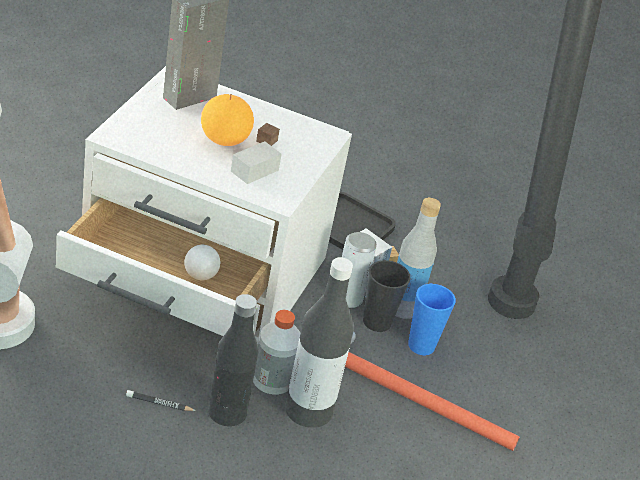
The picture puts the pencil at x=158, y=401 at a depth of 1.85 m.
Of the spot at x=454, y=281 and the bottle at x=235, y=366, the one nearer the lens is the bottle at x=235, y=366.
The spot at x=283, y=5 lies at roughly 2.90 m from the camera.
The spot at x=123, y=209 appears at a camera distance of 2.04 m.
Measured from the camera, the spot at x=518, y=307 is 2.12 m away.
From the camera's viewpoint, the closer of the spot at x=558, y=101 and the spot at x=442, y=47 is the spot at x=558, y=101.
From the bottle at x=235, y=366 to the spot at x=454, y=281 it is 0.58 m.
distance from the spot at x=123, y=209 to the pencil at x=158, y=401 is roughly 0.36 m
